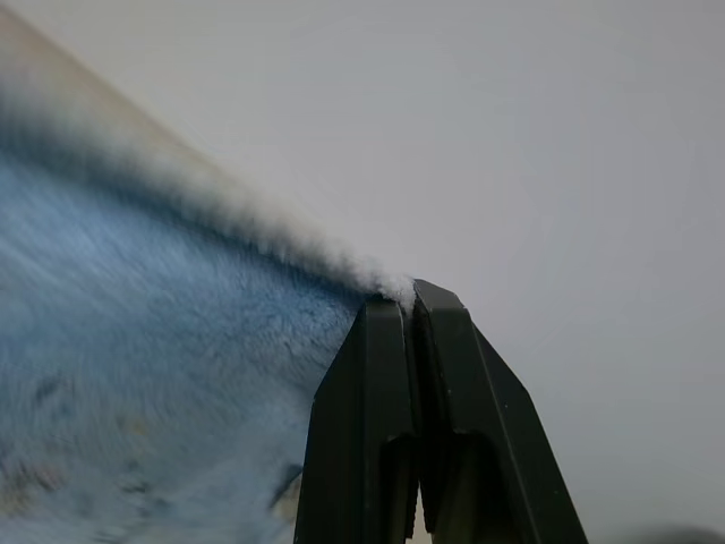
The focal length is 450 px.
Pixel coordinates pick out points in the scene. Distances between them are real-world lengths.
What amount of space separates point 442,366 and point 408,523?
2.6cm

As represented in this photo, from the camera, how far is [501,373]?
7.4 centimetres

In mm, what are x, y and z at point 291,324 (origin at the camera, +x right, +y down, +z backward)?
(-14, 11, -96)

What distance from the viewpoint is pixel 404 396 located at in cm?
7.5

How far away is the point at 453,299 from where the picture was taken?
83mm

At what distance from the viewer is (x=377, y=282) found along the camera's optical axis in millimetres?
83

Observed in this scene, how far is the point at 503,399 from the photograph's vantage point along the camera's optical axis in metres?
0.067

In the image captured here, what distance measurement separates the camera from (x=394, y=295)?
0.282ft

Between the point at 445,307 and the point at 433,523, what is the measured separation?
36 mm

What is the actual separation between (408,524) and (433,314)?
0.109ft

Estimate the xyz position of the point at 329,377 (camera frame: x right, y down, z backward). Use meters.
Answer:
(-0.004, 0.016, -0.068)

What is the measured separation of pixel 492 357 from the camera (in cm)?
7.9

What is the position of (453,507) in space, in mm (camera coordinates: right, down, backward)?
(15, 37, -69)

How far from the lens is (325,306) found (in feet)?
0.311

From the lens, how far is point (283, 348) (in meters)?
0.098
